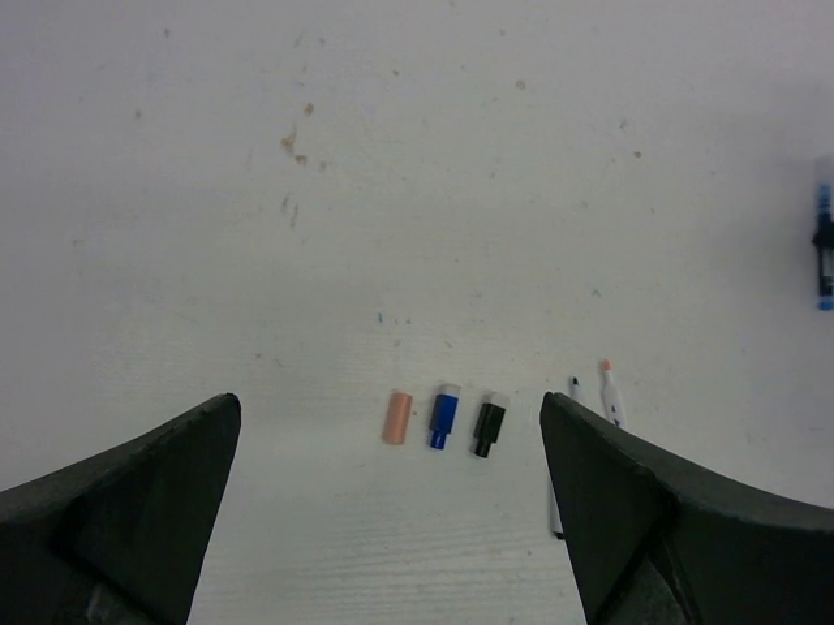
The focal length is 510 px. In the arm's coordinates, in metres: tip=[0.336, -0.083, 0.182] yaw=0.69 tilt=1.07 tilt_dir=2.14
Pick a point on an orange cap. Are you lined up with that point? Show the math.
Orange cap: pixel (400, 400)
Spot straight below the gripper: (347, 414)
Gap right in the picture ≈ 0.032 m
Gap up in the picture ≈ 0.009 m
Picture right, in the arm's axes = (cos(yaw), sin(yaw)) = (cos(0.69), sin(0.69)) = (0.771, 0.637)
Picture up, in the arm's axes = (-sin(yaw), cos(yaw)) = (-0.637, 0.771)
Move = gap right * picture right + gap up * picture up = 0.032 * (0.771, 0.637) + 0.009 * (-0.637, 0.771) = (0.019, 0.027) m
Goal = tip + move = (0.336, -0.083) + (0.019, 0.027) = (0.355, -0.056) m
Distance to move = sqrt(0.019^2 + 0.027^2) = 0.033 m
Lined up (within 0.02 m)? 0.033 >= 0.02, so no
